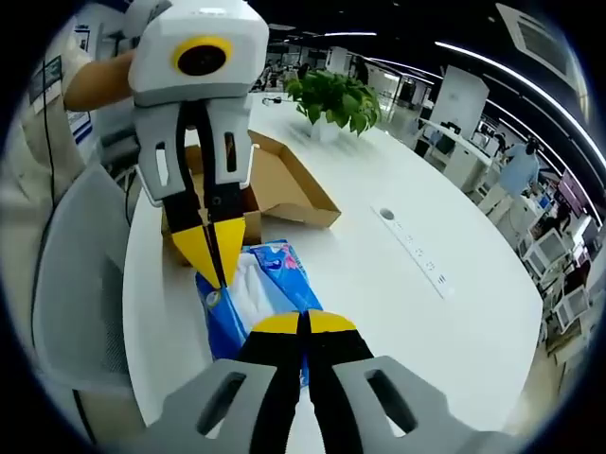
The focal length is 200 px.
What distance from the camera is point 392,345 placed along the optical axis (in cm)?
24.8

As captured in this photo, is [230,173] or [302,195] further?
[302,195]

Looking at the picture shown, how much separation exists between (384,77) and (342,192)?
254.55 inches

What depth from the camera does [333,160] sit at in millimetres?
634

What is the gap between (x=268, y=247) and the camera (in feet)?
0.547

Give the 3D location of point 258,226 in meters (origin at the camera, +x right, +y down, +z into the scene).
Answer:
(-0.070, 0.004, 0.304)

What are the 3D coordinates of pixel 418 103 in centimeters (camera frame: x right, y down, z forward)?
(331.3, -349.8, 433.3)

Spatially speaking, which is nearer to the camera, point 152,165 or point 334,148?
point 152,165

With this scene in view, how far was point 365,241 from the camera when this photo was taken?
398 millimetres

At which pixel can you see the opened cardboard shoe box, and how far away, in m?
(275, 184), 0.390 m

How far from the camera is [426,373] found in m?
0.209

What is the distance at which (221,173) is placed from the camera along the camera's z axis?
0.113 meters

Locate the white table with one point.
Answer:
(379, 274)

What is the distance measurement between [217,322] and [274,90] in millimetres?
5401

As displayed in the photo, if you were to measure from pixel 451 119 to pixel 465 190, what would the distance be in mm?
2796

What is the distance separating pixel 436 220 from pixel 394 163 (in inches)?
13.02

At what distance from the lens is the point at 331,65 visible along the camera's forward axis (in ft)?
15.947

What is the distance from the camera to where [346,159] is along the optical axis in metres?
0.657
